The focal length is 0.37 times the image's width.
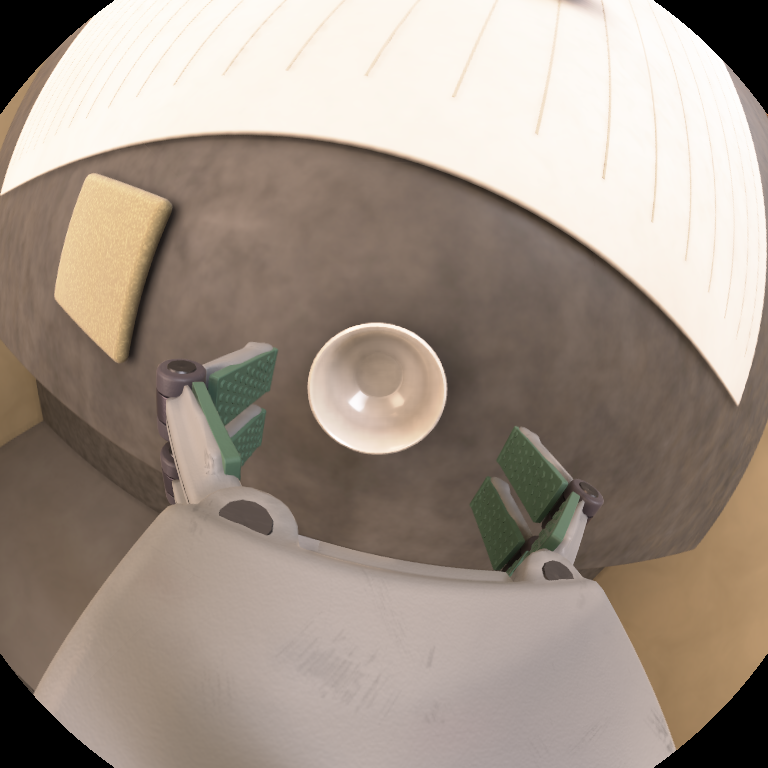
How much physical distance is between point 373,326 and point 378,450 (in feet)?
0.247

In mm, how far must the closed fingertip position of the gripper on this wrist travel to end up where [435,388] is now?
55

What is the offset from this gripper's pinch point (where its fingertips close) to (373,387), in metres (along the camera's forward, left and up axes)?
(0.071, 0.008, 0.022)

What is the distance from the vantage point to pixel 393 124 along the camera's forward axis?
0.137 m

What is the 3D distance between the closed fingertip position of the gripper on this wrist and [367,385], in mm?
75

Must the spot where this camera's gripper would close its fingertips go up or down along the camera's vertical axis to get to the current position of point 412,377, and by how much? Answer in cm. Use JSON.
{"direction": "up", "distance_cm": 2.9}

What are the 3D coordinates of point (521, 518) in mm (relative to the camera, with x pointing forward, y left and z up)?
(104, -60, -59)

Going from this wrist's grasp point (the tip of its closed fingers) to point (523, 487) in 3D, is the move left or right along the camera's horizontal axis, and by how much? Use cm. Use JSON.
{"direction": "right", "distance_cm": 5.6}

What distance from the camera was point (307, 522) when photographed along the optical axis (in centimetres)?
25.0

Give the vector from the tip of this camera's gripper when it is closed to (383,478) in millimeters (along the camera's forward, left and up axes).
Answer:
(103, 1, -55)

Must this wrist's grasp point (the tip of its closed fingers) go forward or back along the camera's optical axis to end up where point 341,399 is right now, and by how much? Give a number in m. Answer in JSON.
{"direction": "forward", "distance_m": 0.064}

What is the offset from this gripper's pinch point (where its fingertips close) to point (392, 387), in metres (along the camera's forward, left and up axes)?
(0.071, -0.006, 0.022)

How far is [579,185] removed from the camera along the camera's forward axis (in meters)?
0.143

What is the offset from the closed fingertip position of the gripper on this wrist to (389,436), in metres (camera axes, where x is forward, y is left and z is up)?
(0.054, -0.003, -0.009)

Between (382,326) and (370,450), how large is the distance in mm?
76

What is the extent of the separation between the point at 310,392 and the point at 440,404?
0.247 feet

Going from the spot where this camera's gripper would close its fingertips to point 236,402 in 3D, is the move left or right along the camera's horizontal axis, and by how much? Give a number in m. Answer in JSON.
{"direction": "left", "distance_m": 0.051}

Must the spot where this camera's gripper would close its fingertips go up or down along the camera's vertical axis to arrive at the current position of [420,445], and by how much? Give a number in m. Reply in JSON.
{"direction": "down", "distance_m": 0.024}

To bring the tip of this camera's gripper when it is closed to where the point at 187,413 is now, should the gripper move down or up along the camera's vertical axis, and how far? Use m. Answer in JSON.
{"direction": "up", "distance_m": 0.018}

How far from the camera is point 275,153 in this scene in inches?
5.90
